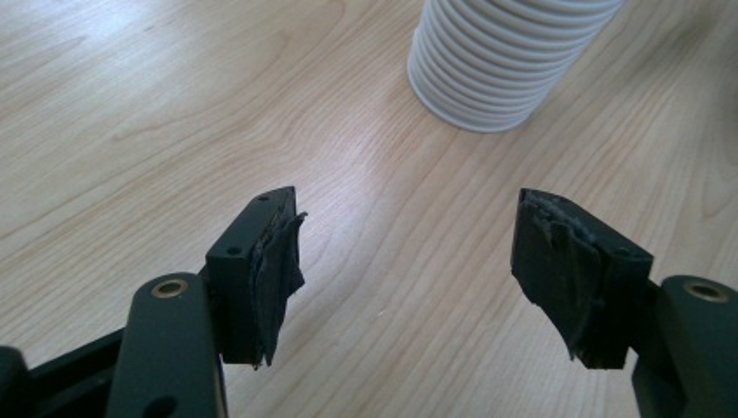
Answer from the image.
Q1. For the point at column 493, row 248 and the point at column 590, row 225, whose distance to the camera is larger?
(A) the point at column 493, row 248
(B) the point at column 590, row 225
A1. (A)

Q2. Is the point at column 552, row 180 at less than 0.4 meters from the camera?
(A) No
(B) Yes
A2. (B)

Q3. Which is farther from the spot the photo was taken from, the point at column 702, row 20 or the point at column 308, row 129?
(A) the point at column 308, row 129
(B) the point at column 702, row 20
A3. (B)

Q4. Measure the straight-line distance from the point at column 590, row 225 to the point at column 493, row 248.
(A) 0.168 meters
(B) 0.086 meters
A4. (B)

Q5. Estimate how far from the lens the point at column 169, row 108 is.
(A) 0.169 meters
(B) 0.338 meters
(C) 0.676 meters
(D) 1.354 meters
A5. (A)

